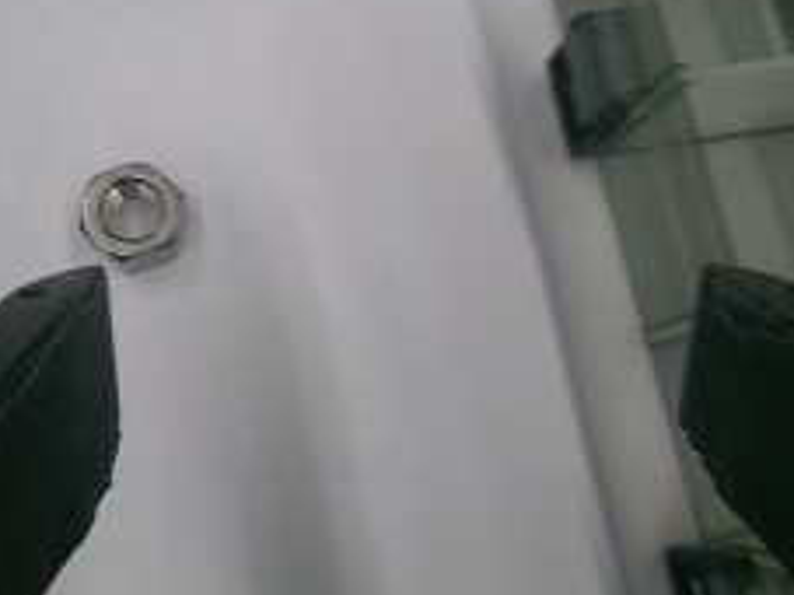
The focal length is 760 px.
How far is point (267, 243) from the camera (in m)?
0.178
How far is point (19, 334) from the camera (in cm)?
7.7
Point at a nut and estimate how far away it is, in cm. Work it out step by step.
Location: (134, 211)
Opposite edges: (97, 175), (173, 252)
Size in the image = sqrt((173 - 97)^2 + (252 - 175)^2) = 108 px
Actual size: about 2.4 cm
Distance from the camera = focal length * actual size / size in the image = 760 * 2.4 / 108 = 16.9 cm
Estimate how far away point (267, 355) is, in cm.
17.2
